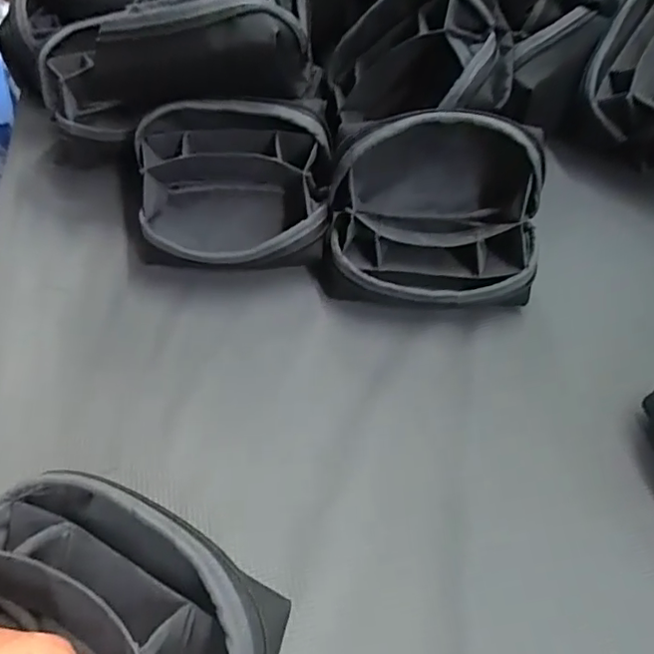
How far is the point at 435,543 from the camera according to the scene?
0.362 m

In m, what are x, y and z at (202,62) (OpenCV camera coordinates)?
(-0.103, -0.221, 0.484)

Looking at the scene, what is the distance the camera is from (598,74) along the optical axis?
1.838 ft

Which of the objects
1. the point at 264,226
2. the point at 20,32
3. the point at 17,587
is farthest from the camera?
the point at 20,32

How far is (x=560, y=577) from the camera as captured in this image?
1.114ft

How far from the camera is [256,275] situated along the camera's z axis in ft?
1.705

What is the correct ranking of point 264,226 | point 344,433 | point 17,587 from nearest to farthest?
point 17,587 → point 344,433 → point 264,226

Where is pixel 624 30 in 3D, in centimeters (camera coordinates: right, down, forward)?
(28.8, -28.7, 56.1)

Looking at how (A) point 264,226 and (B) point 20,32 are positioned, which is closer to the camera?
(A) point 264,226

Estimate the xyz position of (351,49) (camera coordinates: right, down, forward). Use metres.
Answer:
(0.024, -0.273, 0.570)

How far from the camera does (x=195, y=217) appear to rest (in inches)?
21.93

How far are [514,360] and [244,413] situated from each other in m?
0.207

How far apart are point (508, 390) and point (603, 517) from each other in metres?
0.105

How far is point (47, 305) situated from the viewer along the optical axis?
1.694 ft

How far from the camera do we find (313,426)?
41.6cm

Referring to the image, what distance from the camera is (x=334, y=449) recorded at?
0.405 metres

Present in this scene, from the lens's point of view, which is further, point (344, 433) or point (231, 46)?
point (231, 46)

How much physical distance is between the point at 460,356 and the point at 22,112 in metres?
0.616

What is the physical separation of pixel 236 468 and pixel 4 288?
30.2cm

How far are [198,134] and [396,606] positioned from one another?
411 mm

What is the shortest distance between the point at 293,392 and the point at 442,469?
12.1 centimetres

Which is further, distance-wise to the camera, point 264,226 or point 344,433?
point 264,226

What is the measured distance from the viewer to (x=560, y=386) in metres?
0.417
